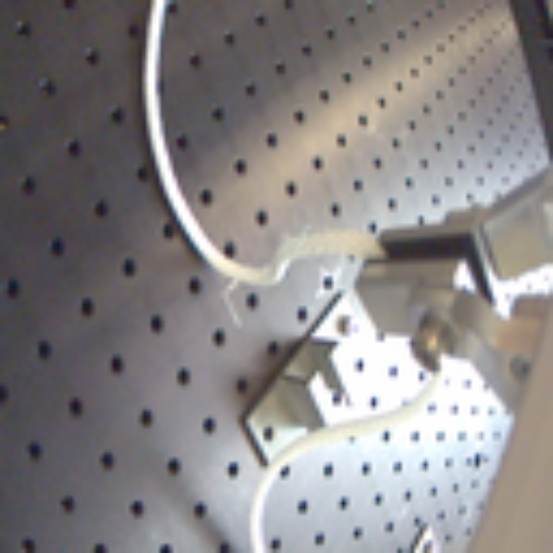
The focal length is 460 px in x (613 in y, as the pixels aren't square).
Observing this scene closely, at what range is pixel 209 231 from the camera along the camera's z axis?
0.231m

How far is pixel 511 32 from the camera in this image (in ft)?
1.495

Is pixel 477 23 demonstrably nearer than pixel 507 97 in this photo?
Yes

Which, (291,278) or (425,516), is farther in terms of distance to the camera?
(425,516)

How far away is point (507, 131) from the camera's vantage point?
434 millimetres

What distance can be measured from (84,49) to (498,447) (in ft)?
1.456

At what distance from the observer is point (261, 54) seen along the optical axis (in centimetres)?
24.9

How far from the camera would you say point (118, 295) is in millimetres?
202

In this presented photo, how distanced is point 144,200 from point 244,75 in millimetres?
79

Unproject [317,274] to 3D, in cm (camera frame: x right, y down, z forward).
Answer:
(2.2, -0.2, 27.3)

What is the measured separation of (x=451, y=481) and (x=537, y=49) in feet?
1.844

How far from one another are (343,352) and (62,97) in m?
0.174

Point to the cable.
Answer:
(179, 200)

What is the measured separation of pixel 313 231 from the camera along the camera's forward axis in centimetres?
27.1

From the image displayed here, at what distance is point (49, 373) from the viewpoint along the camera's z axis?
182mm

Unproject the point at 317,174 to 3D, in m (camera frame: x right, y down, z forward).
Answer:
(0.022, -0.048, 0.274)

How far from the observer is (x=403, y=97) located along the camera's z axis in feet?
1.069

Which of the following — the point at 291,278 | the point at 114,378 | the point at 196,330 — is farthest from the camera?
the point at 291,278
